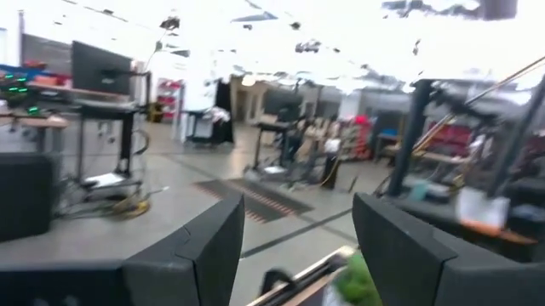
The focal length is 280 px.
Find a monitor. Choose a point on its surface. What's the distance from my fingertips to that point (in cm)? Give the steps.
Where the fingertips would meet: at (300, 203), depth ≈ 11.0 cm
Monitor: at (97, 63), depth ≈ 253.2 cm
Ahead = object depth - fingertip depth = 253.2 - 11.0 = 242.2 cm
Right of the fingertips ≈ -165.5 cm
Down from the fingertips ≈ -87.5 cm
Total distance = √(ahead² + right² + down²) = √(242.2² + (-165.5)² + (-87.5)²) = 306.1 cm
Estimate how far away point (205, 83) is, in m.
5.201
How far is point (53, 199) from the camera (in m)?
1.998
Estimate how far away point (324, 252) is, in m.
2.463
